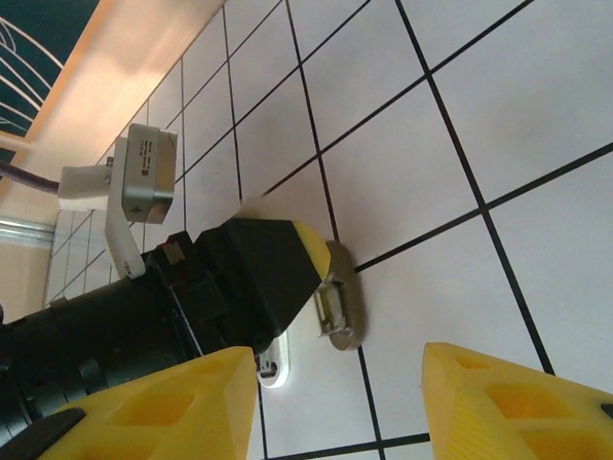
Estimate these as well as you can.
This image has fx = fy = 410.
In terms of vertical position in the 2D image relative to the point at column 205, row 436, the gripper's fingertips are further up.
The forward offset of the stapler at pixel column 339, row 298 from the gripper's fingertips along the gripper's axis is 13.9 cm.
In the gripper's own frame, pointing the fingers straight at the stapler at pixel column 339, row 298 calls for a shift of 0.4 cm to the right and 8.8 cm down.
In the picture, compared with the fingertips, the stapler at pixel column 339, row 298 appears higher.
